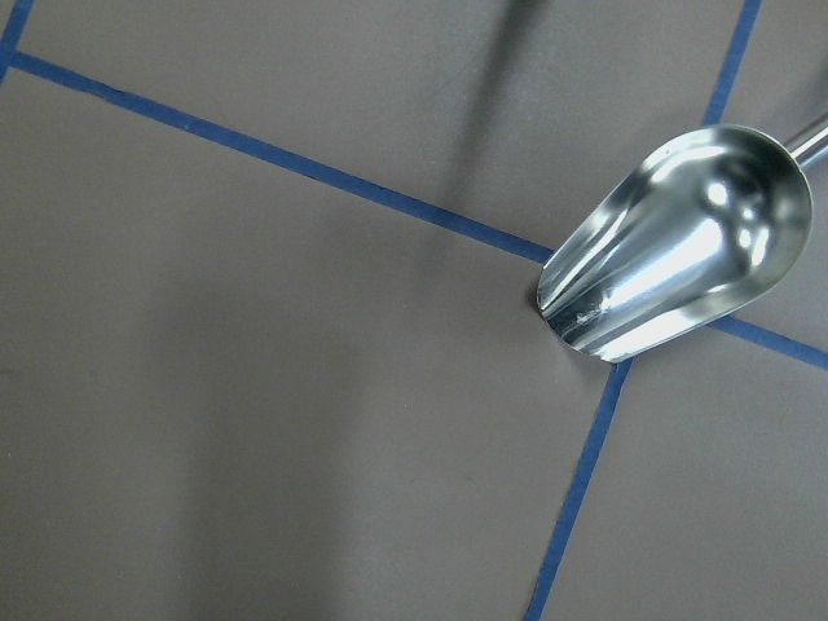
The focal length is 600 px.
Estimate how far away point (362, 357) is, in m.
0.348
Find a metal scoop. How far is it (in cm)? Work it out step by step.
Position in the image: (705, 225)
Opposite edges: (655, 151), (729, 312)
Span in pixels = √((729 − 655)² + (312 − 151)²) = 177 px
Actual span ≈ 9.6 cm
Depth = focal length × actual span ÷ span in pixels = 600 × 9.6 ÷ 177 = 32.5 cm
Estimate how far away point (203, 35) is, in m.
0.347
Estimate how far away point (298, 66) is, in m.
0.349
